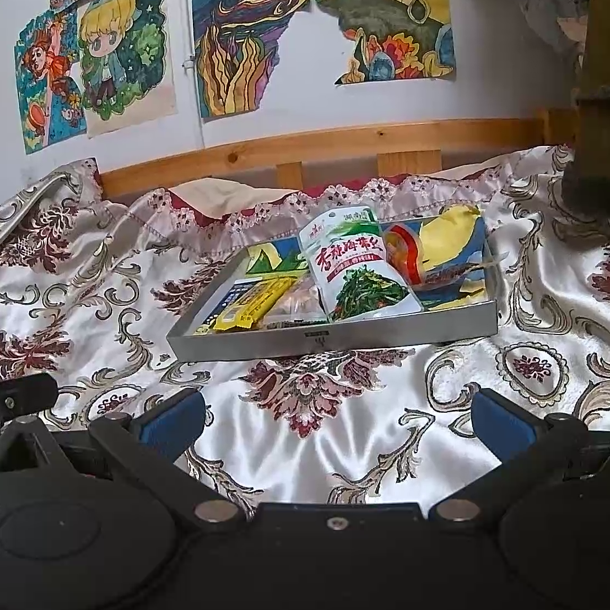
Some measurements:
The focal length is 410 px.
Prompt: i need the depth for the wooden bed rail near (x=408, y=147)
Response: I'd say 71.4 centimeters.

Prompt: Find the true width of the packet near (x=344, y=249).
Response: It's about 7.7 centimeters across.

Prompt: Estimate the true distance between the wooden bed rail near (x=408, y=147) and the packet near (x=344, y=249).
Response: roughly 39.0 centimeters

